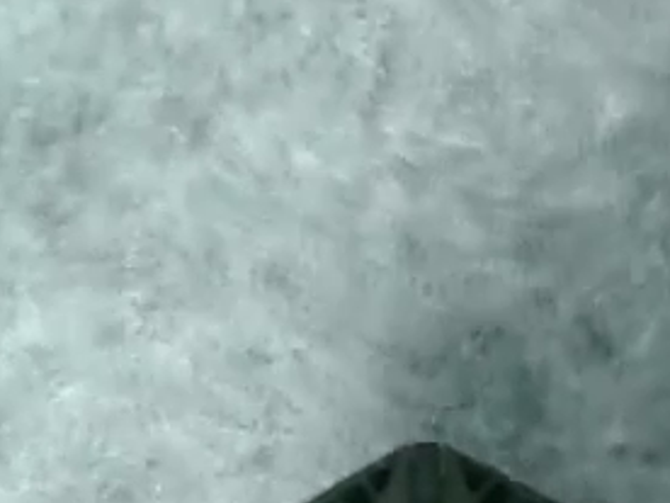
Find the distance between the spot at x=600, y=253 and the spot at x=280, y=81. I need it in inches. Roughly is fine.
around 2 inches
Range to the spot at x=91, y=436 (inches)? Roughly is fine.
around 5 inches
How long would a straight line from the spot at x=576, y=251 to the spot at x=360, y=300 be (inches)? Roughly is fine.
around 1 inch
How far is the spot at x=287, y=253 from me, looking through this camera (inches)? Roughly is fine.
around 5 inches
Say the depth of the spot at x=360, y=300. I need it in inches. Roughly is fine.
around 5 inches
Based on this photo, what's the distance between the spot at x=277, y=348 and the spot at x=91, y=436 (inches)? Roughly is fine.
around 1 inch
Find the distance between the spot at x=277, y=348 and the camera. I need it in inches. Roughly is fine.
around 5 inches
